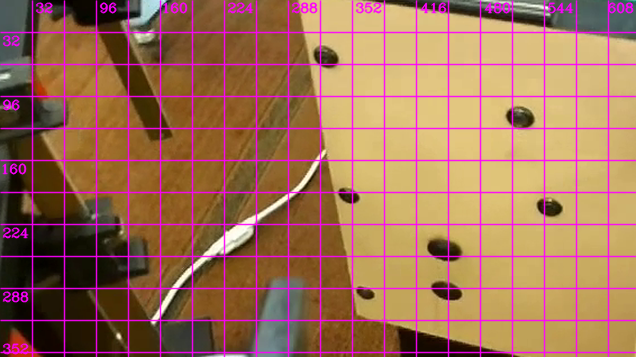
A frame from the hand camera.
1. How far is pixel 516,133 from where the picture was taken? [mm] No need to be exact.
Around 407 mm.
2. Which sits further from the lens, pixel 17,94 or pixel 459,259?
That would be pixel 459,259.
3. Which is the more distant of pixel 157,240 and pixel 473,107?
Pixel 157,240, it's more distant.
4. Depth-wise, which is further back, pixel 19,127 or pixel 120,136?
The farther one is pixel 120,136.
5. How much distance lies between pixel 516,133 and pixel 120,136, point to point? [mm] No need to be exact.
Approximately 1372 mm.
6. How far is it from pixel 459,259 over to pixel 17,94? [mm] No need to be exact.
Straight line: 284 mm.
